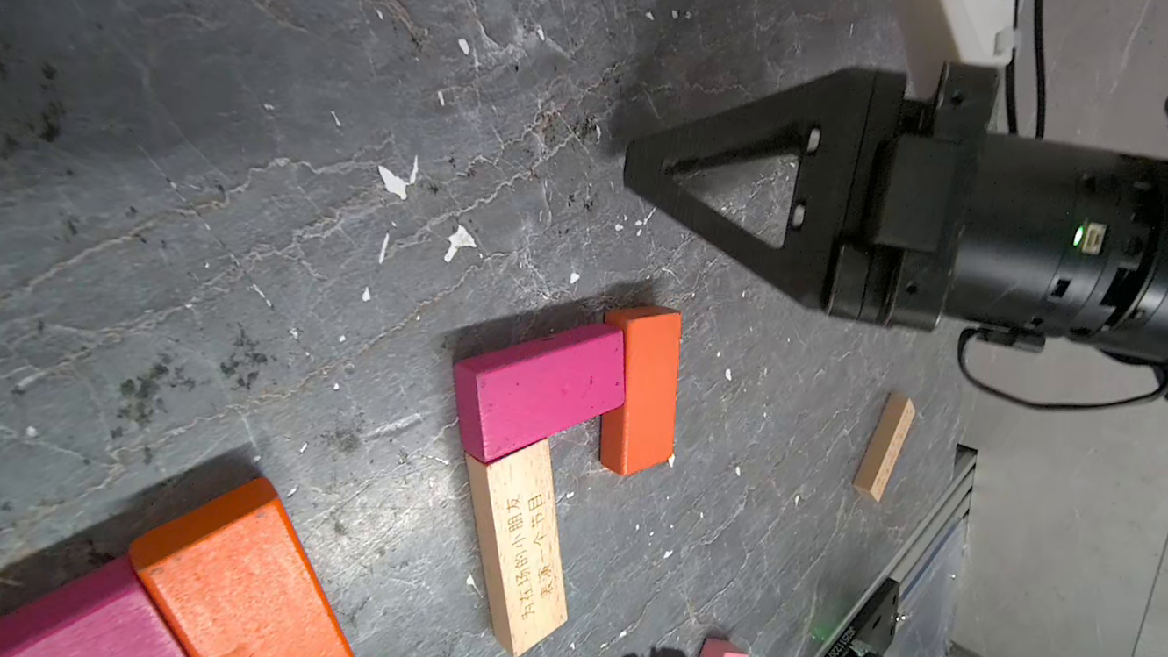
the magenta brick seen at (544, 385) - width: 3.1cm
